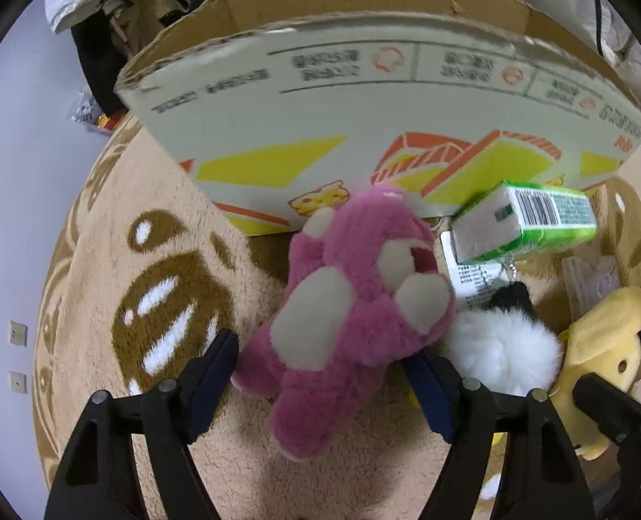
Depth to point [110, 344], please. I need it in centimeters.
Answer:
14.3
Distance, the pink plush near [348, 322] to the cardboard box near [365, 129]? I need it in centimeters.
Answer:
6.4
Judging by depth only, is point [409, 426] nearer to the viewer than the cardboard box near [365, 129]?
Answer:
no
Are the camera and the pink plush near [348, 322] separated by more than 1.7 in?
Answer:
yes
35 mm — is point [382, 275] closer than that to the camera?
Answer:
no
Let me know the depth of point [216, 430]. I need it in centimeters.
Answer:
11.9
